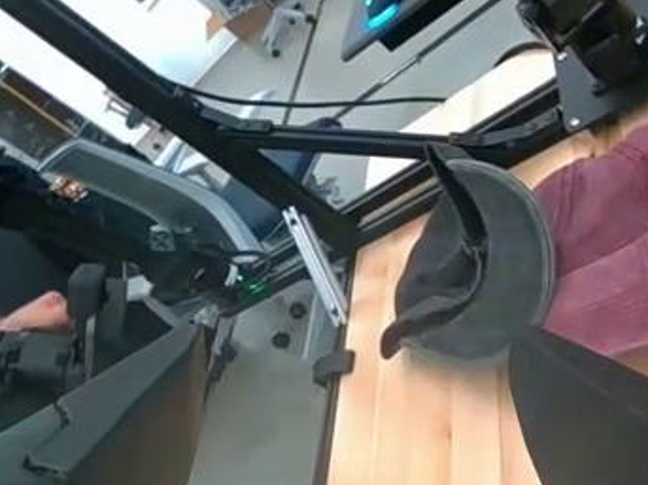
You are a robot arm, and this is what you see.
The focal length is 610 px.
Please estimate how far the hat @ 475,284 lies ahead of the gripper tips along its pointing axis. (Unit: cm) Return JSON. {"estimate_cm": 39.0}
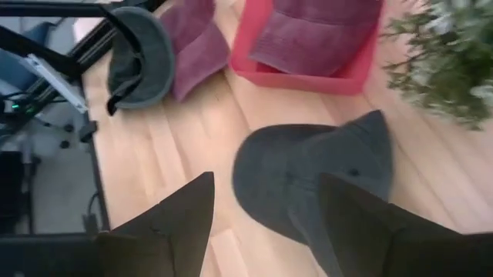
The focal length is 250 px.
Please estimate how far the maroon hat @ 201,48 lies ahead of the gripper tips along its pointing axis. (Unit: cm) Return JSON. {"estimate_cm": 35.2}
